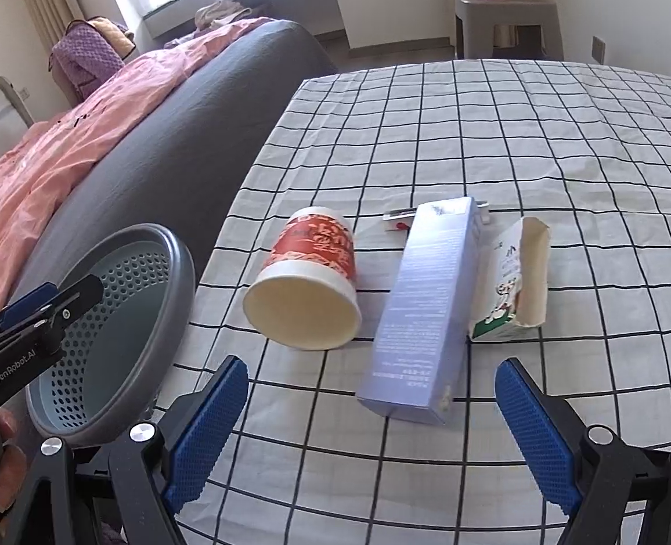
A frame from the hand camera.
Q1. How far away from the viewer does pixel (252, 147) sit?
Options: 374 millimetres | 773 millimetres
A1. 773 millimetres

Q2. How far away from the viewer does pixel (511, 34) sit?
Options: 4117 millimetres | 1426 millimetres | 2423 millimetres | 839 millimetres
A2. 839 millimetres

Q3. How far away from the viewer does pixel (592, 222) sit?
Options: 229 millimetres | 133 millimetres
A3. 229 millimetres

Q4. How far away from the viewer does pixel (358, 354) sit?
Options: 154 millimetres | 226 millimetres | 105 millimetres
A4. 226 millimetres

